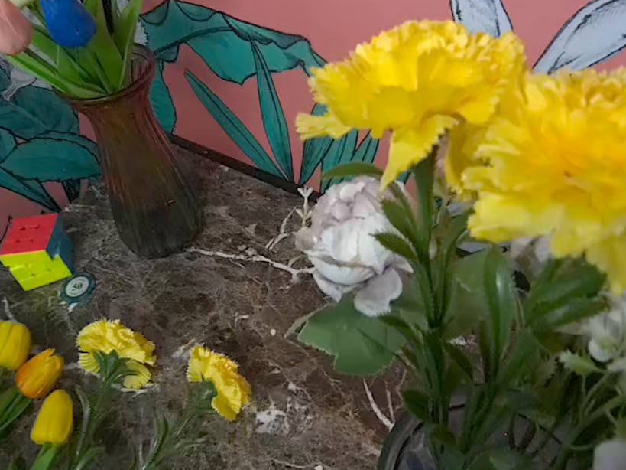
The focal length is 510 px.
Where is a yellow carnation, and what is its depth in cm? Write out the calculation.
Pixel: (210, 367)
Opposite edges: (192, 348), (242, 407)
Apparent span = √((242 − 192)² + (407 − 348)²) = 77 px
Physical span ≈ 6.5 cm
Depth = focal length × physical span ÷ apparent span = 510 × 6.5 ÷ 77 = 43.1 cm
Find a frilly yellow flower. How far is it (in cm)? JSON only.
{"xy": [424, 79], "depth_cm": 14.9}
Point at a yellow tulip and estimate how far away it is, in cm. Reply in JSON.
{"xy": [57, 414], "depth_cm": 46.1}
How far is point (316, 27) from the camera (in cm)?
53.7
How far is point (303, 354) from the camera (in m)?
0.510
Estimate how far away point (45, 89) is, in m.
0.675
